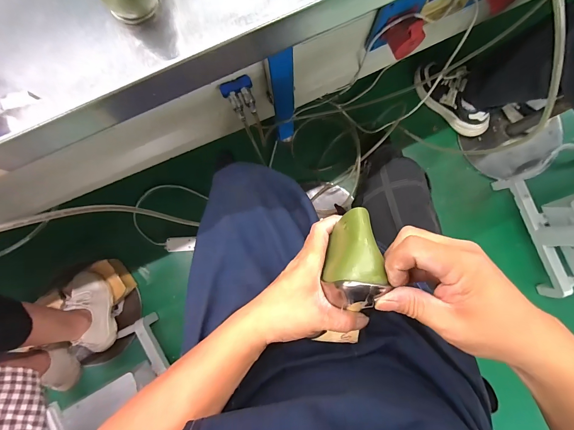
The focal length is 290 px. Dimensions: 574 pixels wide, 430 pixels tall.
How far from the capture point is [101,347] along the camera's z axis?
0.821 meters

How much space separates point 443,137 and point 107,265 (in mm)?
1186

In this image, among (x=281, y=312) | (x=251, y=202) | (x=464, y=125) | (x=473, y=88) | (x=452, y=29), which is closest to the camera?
(x=281, y=312)

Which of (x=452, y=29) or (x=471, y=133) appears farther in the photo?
(x=471, y=133)

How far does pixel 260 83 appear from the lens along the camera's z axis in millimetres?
665

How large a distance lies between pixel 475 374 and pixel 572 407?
0.160m

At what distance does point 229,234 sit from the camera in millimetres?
444

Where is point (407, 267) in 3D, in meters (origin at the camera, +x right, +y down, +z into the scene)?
(0.094, 0.041, 0.227)

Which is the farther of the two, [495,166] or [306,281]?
[495,166]

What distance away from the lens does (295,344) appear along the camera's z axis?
366mm

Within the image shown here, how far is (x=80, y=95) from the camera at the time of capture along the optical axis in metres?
0.275

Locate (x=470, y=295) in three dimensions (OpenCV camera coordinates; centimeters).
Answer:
(13.4, 5.9, 21.3)

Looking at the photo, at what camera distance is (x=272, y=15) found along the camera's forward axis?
11.06 inches

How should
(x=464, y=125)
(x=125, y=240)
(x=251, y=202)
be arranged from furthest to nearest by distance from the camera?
(x=125, y=240) → (x=464, y=125) → (x=251, y=202)

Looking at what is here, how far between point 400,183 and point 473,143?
0.727 metres

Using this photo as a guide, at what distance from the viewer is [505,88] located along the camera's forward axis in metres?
0.745

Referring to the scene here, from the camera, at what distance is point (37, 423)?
1.604 feet

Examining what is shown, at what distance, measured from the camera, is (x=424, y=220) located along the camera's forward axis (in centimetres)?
45.9

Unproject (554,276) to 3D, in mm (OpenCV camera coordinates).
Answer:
(800, 184, 872)

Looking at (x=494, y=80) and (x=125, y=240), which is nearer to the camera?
(x=494, y=80)

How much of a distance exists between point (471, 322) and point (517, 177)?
915 mm

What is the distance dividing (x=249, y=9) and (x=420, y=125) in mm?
885

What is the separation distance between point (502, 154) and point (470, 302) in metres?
1.029
